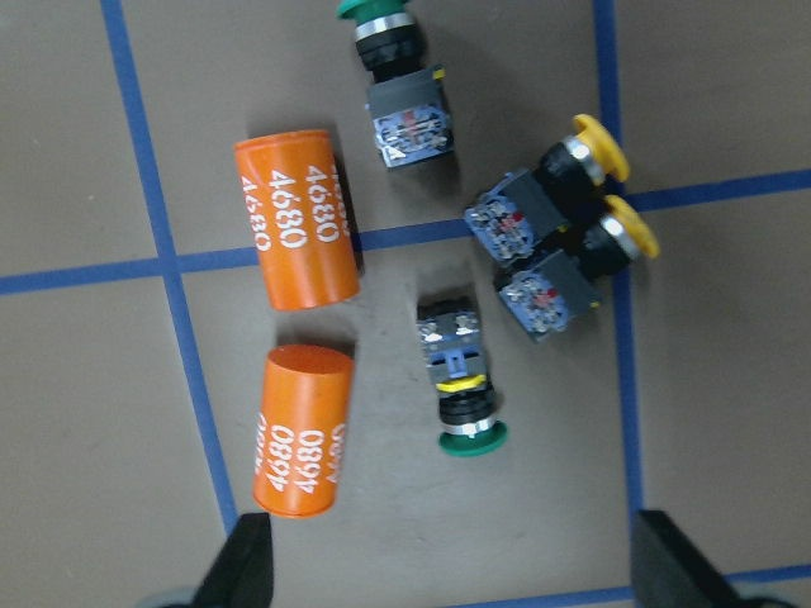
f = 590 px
1. Hey, how wide's the cylinder near [288, 174]? Roughly is fine.
4 cm
2. Depth estimate for the cylinder near [288, 174], please. Roughly is fine.
26 cm
3. What's your best estimate of how long the cylinder near [288, 174] is? Roughly is fine.
8 cm
